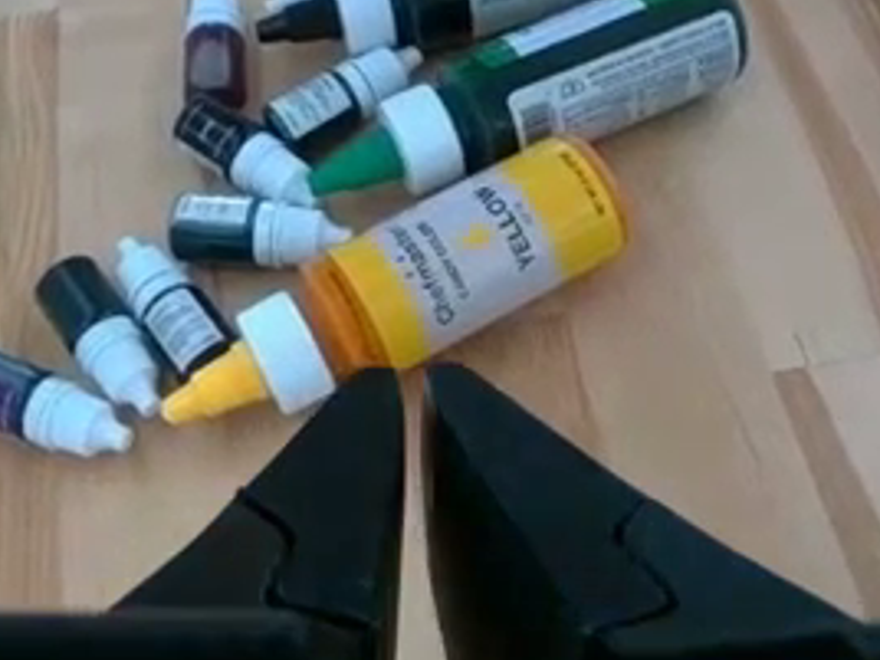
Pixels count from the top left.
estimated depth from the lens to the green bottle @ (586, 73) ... 10.7 in.
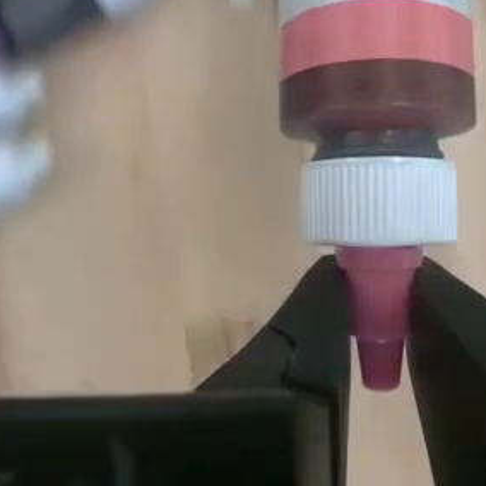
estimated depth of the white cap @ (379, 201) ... 3.5 in.
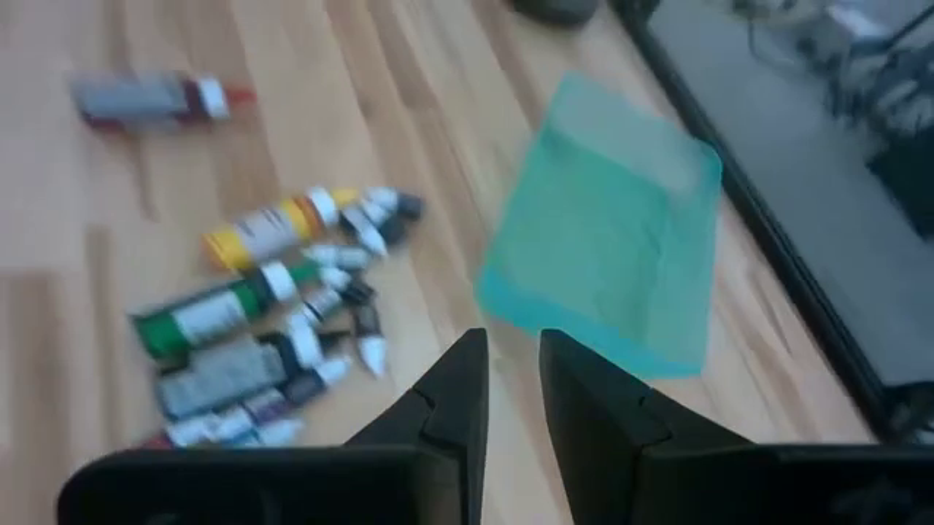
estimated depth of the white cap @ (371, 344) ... 13.3 in.
